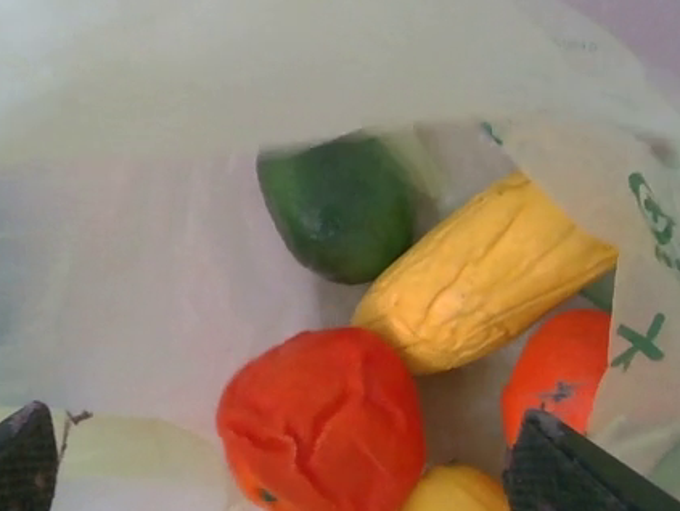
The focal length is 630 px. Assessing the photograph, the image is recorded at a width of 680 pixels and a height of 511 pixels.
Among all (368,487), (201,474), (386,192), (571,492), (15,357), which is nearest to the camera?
(571,492)

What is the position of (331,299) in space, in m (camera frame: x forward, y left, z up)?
(0.296, 0.004, -0.020)

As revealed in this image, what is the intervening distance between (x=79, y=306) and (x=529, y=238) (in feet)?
0.820

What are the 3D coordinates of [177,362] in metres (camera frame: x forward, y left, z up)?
(0.320, 0.083, -0.055)

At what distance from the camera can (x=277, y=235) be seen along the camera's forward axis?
12.30 inches

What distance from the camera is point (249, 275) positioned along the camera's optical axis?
1.031ft

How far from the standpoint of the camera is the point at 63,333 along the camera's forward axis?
34.7cm

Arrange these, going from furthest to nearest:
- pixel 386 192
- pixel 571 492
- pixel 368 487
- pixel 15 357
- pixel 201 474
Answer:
pixel 15 357, pixel 201 474, pixel 386 192, pixel 368 487, pixel 571 492

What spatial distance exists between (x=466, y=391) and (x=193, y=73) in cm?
21.9

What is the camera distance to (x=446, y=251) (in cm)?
23.4

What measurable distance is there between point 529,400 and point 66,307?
259 mm

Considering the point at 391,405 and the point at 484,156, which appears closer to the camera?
the point at 391,405

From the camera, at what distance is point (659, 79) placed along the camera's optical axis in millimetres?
263

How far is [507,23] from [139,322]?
9.26 inches

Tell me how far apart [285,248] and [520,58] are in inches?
5.39

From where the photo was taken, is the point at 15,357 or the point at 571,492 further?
the point at 15,357

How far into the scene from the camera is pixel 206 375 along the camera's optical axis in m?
0.312

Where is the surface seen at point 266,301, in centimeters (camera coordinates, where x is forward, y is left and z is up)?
(30.8, 3.6, -2.2)

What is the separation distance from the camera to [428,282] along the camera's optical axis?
0.233 meters

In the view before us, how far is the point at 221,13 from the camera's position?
0.341m

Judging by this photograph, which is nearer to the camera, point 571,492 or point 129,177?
point 571,492

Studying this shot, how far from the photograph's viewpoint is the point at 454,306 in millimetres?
228

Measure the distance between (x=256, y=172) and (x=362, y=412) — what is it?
151 mm
